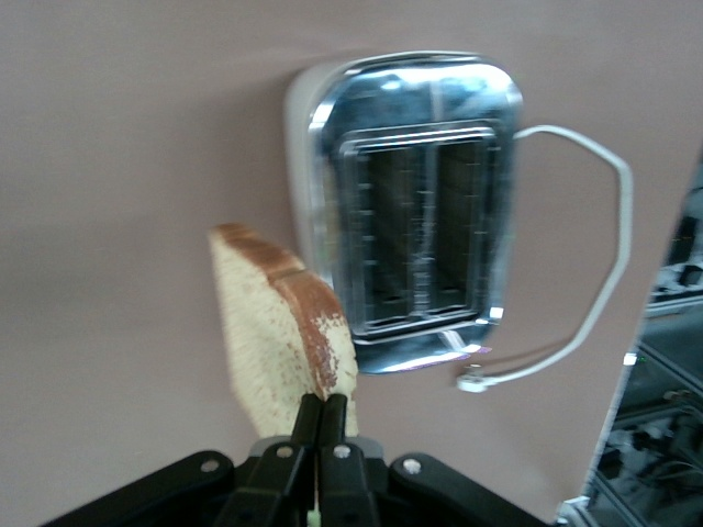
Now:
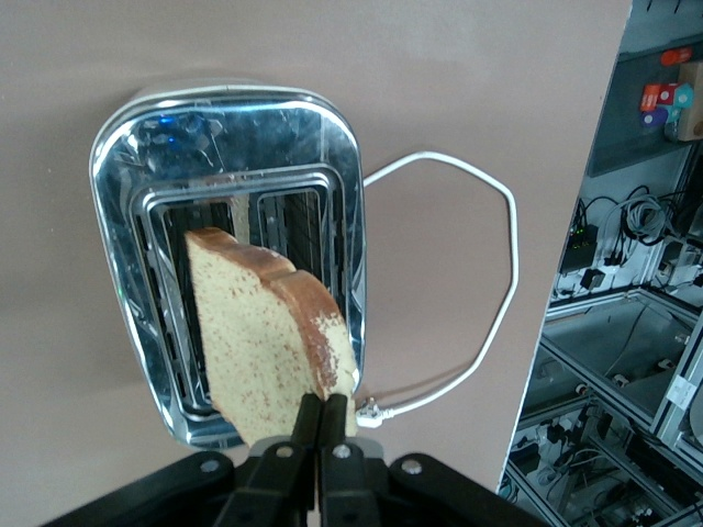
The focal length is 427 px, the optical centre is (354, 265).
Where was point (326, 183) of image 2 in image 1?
[484, 136]
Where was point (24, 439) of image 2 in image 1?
[186, 372]
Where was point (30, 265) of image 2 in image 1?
[204, 220]
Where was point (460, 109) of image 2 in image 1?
[579, 83]
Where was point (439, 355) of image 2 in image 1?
[541, 328]
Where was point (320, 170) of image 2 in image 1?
[484, 124]
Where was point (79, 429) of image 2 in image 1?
[226, 368]
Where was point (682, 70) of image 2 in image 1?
out of view
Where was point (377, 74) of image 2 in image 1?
[503, 51]
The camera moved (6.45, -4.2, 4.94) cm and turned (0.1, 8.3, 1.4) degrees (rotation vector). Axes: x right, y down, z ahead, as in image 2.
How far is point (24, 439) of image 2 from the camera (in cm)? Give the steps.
Match in image 1: (186, 372)
Lens distortion: small
Corrected for the turn = (186, 372) rotated by (-0.1, -8.3, -1.4) degrees = (113, 386)
Parallax in x = 113 - 24 = 89 px
Pixels from centre = 113 - 354 = -241 px
Depth = (focal length * move right - pixels from centre * move ahead) / parallax = (427 * 6.45 - (-241) * 4.94) / 89 = (2754.15 - (-1190.54)) / 89 = 3944.69 / 89 = 44.3 cm
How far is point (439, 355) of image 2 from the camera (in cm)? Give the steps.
Match in image 1: (541, 328)
Lens distortion: small
Corrected for the turn = (541, 328) rotated by (-0.1, -8.3, -1.4) degrees = (473, 322)
Parallax in x = 473 - 439 = 34 px
Pixels from centre = 473 - 354 = 119 px
Depth = (focal length * move right - pixels from centre * move ahead) / parallax = (427 * 6.45 - 119 * 4.94) / 34 = (2754.15 - 587.86) / 34 = 2166.29 / 34 = 63.7 cm
